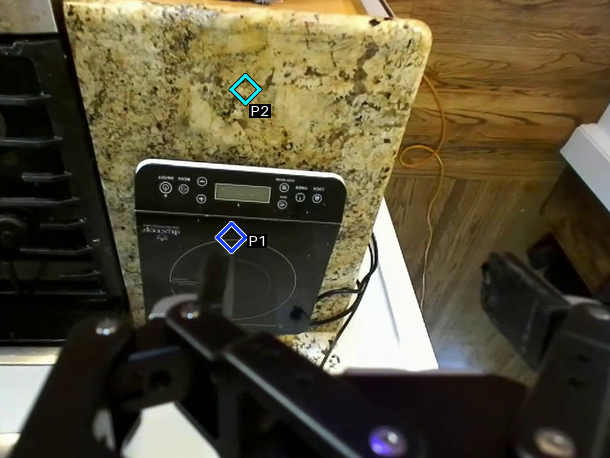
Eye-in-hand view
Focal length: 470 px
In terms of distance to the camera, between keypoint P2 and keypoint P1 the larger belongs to keypoint P1.
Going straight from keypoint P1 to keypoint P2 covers 21.4 cm.
